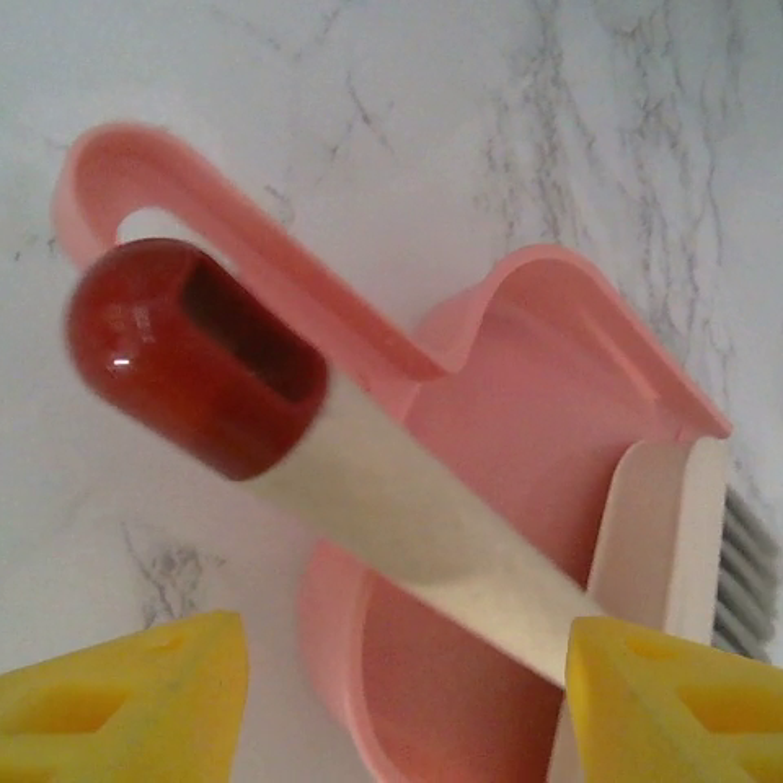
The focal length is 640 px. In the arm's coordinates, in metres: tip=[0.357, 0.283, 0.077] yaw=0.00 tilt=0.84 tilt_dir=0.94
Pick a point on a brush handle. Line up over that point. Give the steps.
Brush handle: pixel (356, 480)
Going straight down, the gripper lands at: (258, 605)
Error right in the image: about -0.009 m (as if seen from straight overhead; perspective puts the point's pixel right of the landing spot)
Error up in the image: about 0.024 m
Image right, in the arm's axes = (cos(yaw), sin(yaw)) = (cos(0.00), sin(0.00)) = (1.000, 0.000)
Image up, in the arm's axes = (-sin(yaw), cos(yaw)) = (0.000, 1.000)
Move = error right * image right + error up * image up = -0.009 * (1.000, 0.000) + 0.024 * (0.000, 1.000) = (-0.009, 0.024) m
Goal = tip + move = (0.357, 0.283) + (-0.009, 0.024) = (0.348, 0.307) m
Distance to move = sqrt((-0.009)^2 + 0.024^2) = 0.026 m
Lined up already (within 0.02 m)? 0.026 >= 0.02, so no
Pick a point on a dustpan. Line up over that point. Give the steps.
Dustpan: pixel (529, 379)
Going straight down, the gripper lands at: (258, 605)
Error right in the image: about 0.080 m
Error up in the image: about 0.062 m
Image right, in the arm's axes = (cos(yaw), sin(yaw)) = (cos(0.00), sin(0.00)) = (1.000, 0.000)
Image up, in the arm's axes = (-sin(yaw), cos(yaw)) = (0.000, 1.000)
Move = error right * image right + error up * image up = 0.080 * (1.000, 0.000) + 0.062 * (0.000, 1.000) = (0.080, 0.062) m
Goal = tip + move = (0.357, 0.283) + (0.080, 0.062) = (0.437, 0.345) m
Distance to move = sqrt(0.080^2 + 0.062^2) = 0.101 m
Lined up already (within 0.02 m)? 0.101 >= 0.02, so no
